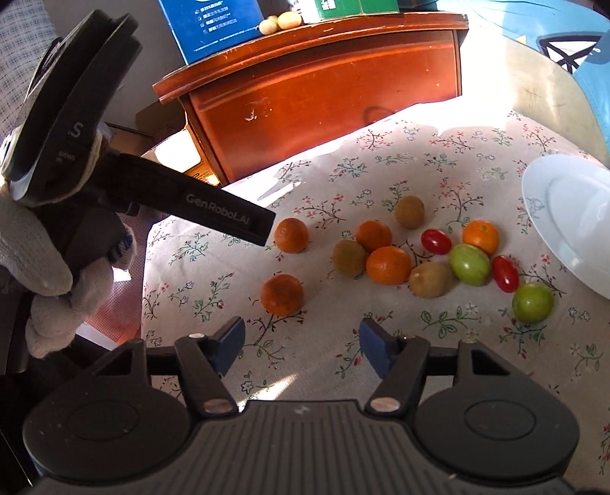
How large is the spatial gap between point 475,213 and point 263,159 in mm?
280

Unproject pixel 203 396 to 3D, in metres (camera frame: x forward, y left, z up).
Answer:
(0.059, 0.023, -0.033)

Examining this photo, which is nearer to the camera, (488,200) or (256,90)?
(488,200)

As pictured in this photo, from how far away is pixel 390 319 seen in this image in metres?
0.189

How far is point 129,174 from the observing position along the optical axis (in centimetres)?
10.1

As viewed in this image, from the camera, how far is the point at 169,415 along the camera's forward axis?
0.049 m

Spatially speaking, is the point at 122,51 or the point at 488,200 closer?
the point at 122,51

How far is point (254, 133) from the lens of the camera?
0.351m

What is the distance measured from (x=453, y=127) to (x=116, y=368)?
1.422 feet

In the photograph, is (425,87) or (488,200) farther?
(425,87)

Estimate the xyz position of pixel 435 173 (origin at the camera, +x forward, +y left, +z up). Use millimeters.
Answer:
(281, -150, 91)

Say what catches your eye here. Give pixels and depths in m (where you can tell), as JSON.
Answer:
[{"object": "white ceramic plate", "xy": [564, 213]}, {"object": "floral tablecloth", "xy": [214, 289], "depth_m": 0.253}]

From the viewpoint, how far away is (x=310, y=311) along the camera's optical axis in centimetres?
21.2

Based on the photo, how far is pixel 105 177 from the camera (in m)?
0.096

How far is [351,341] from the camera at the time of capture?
0.186 m

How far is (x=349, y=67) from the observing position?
1.059ft

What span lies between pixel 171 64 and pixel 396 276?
28.23 inches

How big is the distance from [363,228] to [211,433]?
7.86 inches
